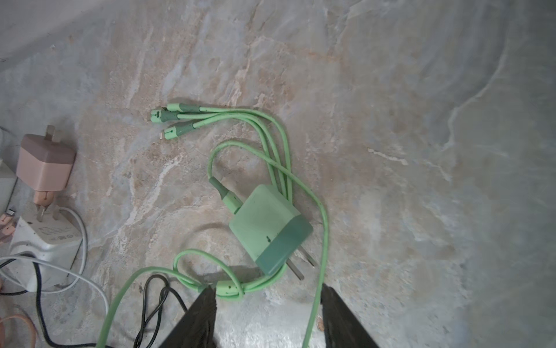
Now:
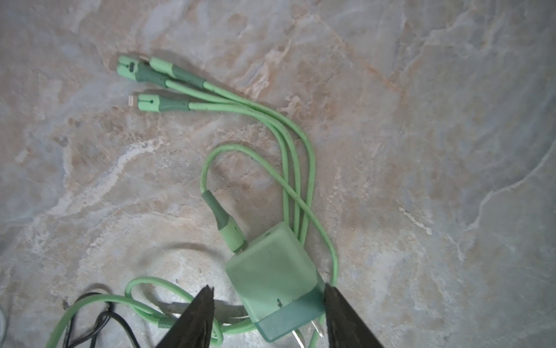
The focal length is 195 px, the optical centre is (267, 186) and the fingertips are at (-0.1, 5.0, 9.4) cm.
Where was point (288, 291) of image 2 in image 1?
[273, 228]
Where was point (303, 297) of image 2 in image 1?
[285, 228]
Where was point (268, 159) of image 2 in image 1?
[252, 144]
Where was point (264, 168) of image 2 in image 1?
[251, 152]
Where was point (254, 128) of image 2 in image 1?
[238, 126]
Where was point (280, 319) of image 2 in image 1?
[272, 252]
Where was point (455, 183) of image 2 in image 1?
[415, 112]
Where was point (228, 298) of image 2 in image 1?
[245, 262]
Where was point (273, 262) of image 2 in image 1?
[258, 209]
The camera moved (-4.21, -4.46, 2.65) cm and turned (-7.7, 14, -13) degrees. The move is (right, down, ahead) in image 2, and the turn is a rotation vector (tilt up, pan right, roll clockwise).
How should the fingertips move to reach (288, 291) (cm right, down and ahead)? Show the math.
Same point in image 1: (273, 228)
Lens distortion: small
Without the rotation = (273, 228) rotated by (7.7, -14, 13) degrees = (219, 197)
Shift in y = 197 - 291 = -94 px
Pixels from centre = 197 - 186 = 11 px
Depth = (focal length * move down - pixels from centre * move ahead) / shift = (195 * (-4.46) - 11 * 2.65) / (-94) = (-869.7 - 29.15) / (-94) = -898.85 / (-94) = 9.6 cm
Right of the camera ~ 1.0 cm
Down from the camera ~ 4.8 cm
From the fingertips = (right, down, depth) - fingertips = (1.0, 4.8, 9.6) - (-0.1, 5.0, 9.4) = (1.1, -0.2, 0.2) cm
Between the fingers? yes
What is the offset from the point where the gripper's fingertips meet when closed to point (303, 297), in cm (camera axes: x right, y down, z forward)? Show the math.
Same point in image 1: (285, 228)
Lens distortion: small
Without the rotation = (285, 228) rotated by (7.7, -14, 13) degrees = (231, 199)
Shift in y = 199 - 297 = -98 px
Pixels from centre = 199 - 186 = 13 px
Depth = (focal length * move down - pixels from centre * move ahead) / shift = (195 * (-4.46) - 13 * 2.65) / (-98) = (-869.7 - 34.45) / (-98) = -904.15 / (-98) = 9.2 cm
Right of the camera ~ 1.7 cm
Down from the camera ~ 4.9 cm
From the fingertips = (right, down, depth) - fingertips = (1.7, 4.9, 9.2) - (-0.1, 5.0, 9.4) = (1.8, -0.1, -0.2) cm
Between the fingers? yes
